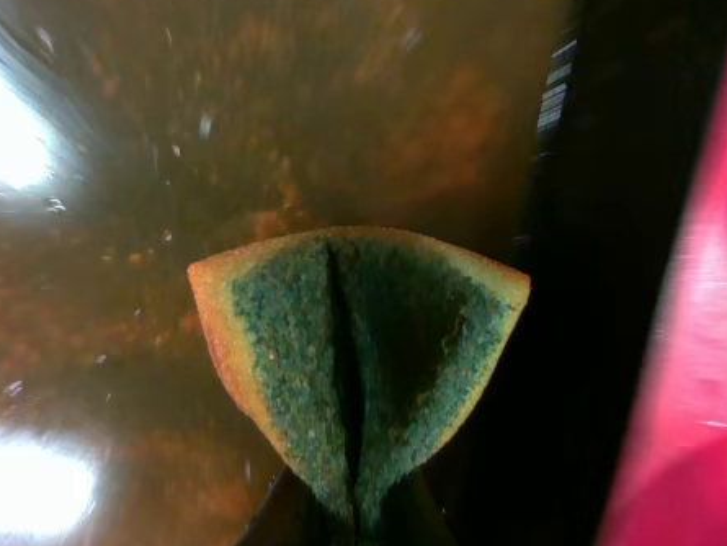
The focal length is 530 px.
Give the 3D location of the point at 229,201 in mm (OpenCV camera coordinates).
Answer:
(-27, -14, 106)

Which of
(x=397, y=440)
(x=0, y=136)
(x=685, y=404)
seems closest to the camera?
(x=397, y=440)

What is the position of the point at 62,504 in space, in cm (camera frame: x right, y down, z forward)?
(-6.3, 4.9, 11.0)

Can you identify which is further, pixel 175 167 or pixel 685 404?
pixel 685 404

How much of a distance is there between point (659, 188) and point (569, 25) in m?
0.046

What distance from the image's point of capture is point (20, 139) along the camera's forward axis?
3.77 inches

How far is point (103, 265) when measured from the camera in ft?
0.338

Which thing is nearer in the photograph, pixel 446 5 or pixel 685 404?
pixel 446 5

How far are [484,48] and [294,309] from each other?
0.237ft

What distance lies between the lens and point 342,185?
110 mm

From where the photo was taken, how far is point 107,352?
0.106 meters

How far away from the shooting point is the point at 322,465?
0.071 m

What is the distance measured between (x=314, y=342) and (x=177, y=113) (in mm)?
56

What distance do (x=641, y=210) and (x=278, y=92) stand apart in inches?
2.76

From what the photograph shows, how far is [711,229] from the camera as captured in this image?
13.4cm

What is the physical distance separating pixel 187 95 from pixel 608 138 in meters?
0.080

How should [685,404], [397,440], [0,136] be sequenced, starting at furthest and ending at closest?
[685,404] > [0,136] > [397,440]

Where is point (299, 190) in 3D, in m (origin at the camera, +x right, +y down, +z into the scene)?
(-0.013, -0.017, 0.109)

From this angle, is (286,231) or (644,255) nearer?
(644,255)

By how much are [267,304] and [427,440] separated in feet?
0.096

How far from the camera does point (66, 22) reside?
0.094 meters

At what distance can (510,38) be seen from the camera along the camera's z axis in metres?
0.112

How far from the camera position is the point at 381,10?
106 mm
